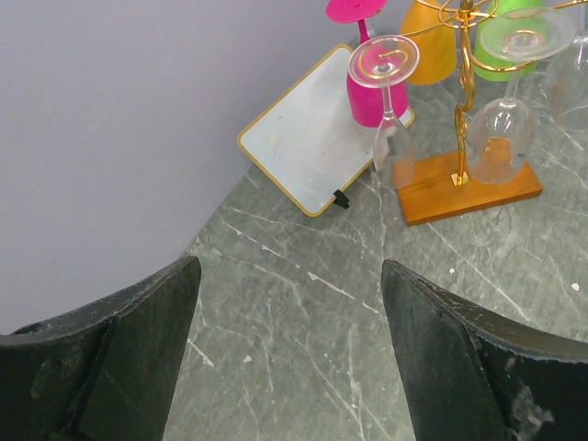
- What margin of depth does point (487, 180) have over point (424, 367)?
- 12.9 inches
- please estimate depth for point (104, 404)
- 3.2 inches
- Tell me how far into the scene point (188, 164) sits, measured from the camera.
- 27.2 inches
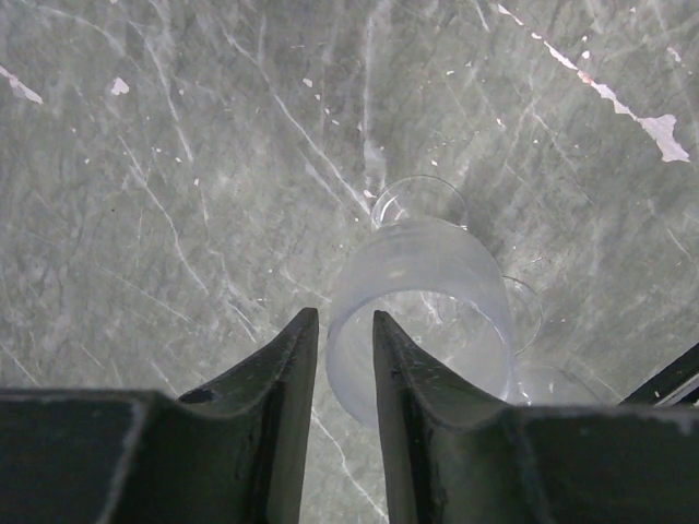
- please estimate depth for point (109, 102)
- 11.8 inches
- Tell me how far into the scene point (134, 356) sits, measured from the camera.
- 14.8 inches
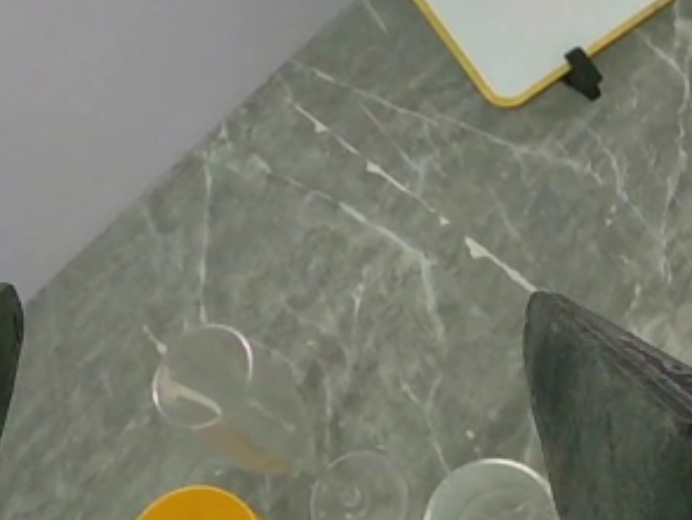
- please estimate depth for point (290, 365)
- 26.6 inches
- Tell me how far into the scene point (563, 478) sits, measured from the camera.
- 5.3 inches
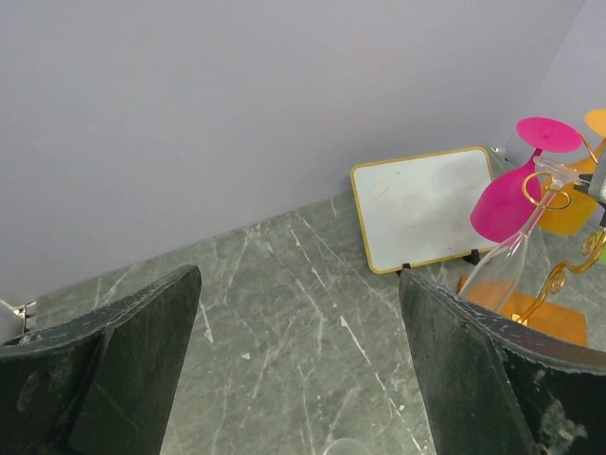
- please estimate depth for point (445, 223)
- 28.6 inches
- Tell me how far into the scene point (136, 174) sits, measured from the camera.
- 23.6 inches
